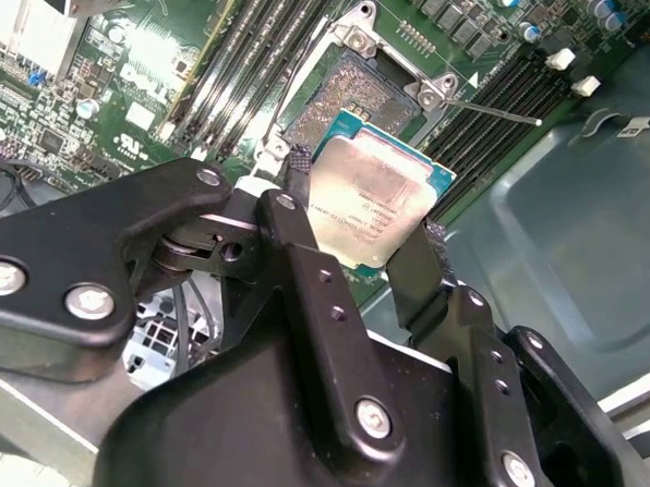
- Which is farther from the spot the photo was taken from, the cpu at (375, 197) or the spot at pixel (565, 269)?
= spot at pixel (565, 269)
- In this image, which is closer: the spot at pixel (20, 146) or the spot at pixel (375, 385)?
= spot at pixel (375, 385)
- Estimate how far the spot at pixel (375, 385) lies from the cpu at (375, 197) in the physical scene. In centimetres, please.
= 8.3
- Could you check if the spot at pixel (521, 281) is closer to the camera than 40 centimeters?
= Yes
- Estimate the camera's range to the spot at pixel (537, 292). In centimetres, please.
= 19.2
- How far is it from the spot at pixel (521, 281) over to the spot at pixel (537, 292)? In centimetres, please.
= 1.1
